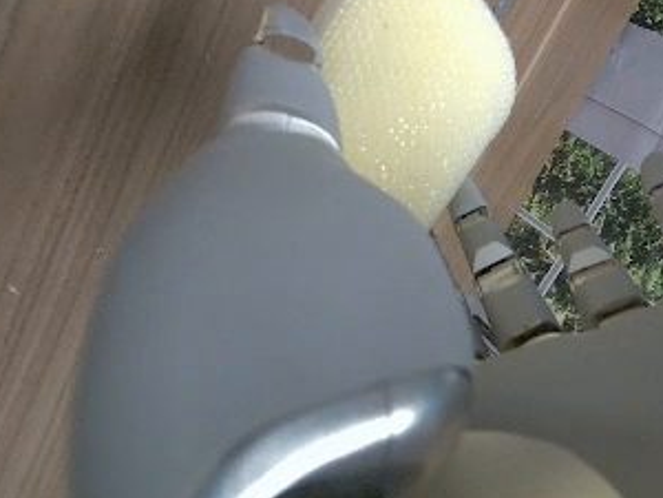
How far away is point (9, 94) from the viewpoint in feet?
0.747

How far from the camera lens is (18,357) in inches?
11.75

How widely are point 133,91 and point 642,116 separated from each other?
21.32 inches

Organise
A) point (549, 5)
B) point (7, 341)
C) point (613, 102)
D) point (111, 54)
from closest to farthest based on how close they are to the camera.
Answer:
point (111, 54)
point (7, 341)
point (549, 5)
point (613, 102)

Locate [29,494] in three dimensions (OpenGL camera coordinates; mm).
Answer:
(-170, -131, -356)

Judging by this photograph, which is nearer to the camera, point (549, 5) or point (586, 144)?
point (549, 5)

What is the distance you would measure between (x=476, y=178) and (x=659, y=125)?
244 mm

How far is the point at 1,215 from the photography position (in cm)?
25.3

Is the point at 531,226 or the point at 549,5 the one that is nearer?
the point at 549,5

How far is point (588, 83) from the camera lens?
55.9 centimetres

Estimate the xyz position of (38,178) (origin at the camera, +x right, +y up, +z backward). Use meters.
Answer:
(-0.122, 0.030, -0.252)

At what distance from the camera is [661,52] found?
514 millimetres

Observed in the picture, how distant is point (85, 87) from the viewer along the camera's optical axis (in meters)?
0.241

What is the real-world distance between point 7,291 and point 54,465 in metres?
0.131

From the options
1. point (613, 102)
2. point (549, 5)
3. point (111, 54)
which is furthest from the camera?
point (613, 102)

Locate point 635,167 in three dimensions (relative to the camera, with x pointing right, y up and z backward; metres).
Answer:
(0.365, 0.090, -0.522)

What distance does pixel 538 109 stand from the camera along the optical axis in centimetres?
51.2

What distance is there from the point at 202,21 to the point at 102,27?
0.137 feet

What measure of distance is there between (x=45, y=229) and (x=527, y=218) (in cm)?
51.7

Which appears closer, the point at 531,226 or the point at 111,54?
the point at 111,54

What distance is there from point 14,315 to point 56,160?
78 millimetres

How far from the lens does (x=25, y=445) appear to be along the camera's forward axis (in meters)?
0.334

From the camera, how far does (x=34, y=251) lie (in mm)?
271
